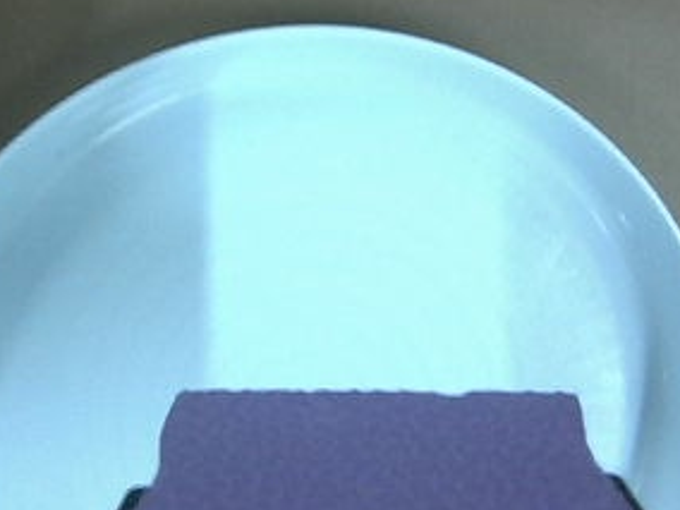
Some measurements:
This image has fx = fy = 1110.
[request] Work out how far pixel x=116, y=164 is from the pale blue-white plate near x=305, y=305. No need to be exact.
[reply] Approx. 0.05 m.
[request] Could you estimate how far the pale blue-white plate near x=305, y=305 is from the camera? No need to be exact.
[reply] Approx. 0.26 m.
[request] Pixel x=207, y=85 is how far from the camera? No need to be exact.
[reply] Approx. 0.24 m.
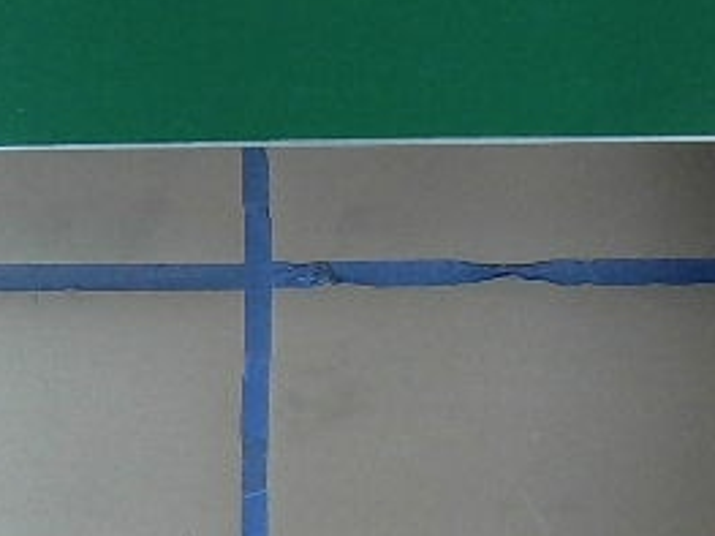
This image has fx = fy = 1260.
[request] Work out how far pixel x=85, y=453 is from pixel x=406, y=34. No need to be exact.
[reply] Approx. 0.20 m.
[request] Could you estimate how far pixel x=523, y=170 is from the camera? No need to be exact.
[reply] Approx. 0.48 m.
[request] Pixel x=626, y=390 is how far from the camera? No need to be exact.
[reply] Approx. 0.50 m.
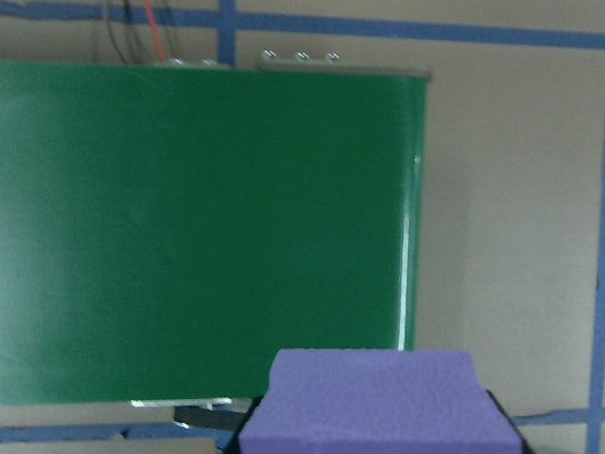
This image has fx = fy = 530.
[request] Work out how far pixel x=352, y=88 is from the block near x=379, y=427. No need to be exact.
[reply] Approx. 0.16 m.
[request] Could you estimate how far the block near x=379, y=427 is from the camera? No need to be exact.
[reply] Approx. 0.12 m.
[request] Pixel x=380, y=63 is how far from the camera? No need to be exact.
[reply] Approx. 0.30 m.
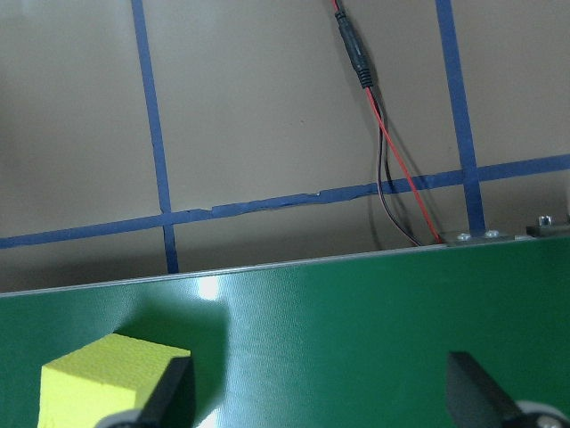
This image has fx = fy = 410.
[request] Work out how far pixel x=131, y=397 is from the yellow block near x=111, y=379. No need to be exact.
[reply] Approx. 0.02 m.
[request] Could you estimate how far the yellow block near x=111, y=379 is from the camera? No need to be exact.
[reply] Approx. 0.23 m.
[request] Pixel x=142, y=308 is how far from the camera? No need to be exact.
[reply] Approx. 0.27 m.
